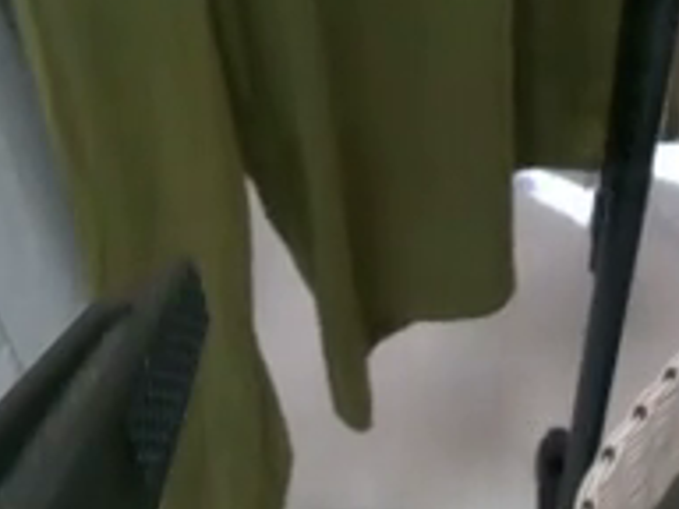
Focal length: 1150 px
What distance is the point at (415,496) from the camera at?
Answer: Close to 114.9 centimeters.
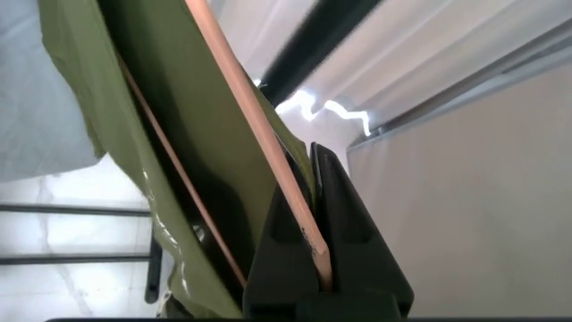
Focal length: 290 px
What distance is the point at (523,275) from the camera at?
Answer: Close to 84.1 centimeters.
